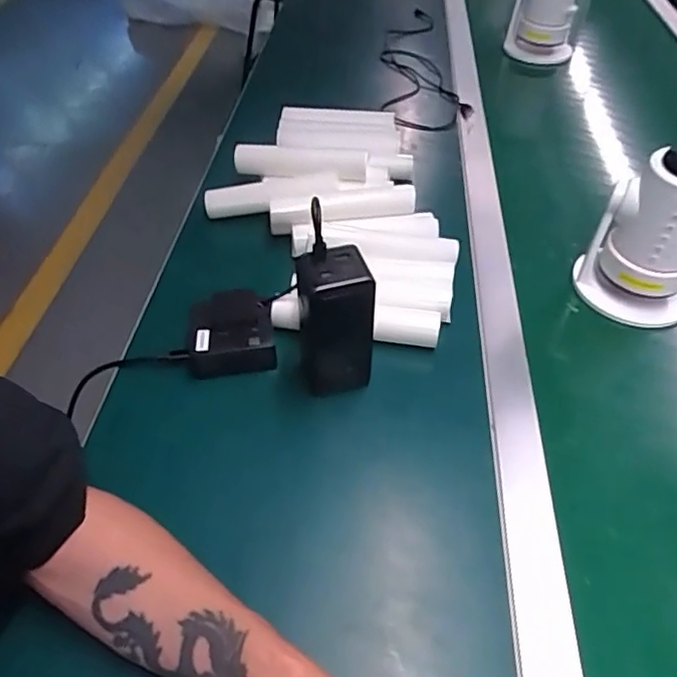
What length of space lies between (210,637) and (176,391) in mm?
245

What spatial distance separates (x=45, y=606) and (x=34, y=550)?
1.41 inches

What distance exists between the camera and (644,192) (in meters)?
0.55

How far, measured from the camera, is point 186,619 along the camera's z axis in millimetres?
351

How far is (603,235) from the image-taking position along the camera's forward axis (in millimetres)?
612

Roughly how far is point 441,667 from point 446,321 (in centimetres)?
31.1

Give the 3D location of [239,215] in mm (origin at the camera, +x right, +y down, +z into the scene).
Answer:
(-119, -148, 701)

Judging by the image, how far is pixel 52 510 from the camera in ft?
1.27

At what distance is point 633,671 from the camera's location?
381mm

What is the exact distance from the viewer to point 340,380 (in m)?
0.52

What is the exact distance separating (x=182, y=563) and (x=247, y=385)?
0.20m

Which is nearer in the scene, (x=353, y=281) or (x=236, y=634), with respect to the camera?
(x=236, y=634)

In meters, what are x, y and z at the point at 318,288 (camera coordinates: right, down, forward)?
(-0.015, -0.037, 0.433)

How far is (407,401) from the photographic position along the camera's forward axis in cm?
54.9

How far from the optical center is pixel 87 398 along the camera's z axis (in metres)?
0.55

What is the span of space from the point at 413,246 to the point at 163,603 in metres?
0.42

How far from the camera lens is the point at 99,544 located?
0.37m

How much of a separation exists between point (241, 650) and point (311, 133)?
651 millimetres

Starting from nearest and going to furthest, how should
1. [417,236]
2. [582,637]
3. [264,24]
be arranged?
1. [582,637]
2. [417,236]
3. [264,24]

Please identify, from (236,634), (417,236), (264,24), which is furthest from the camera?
(264,24)

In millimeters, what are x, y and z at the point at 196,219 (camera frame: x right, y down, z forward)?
(-173, -145, 707)

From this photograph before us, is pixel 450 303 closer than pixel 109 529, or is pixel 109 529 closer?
pixel 109 529
